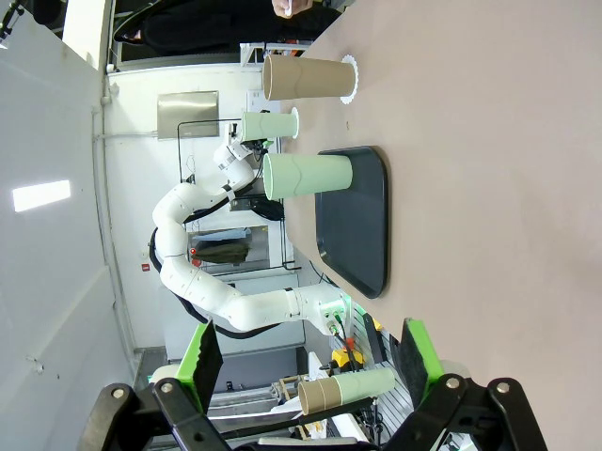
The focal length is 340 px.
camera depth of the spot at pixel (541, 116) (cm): 23
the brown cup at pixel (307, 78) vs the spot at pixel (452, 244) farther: brown cup at pixel (307, 78)
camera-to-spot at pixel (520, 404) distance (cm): 8
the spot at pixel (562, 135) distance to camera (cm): 22
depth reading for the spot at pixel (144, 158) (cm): 387
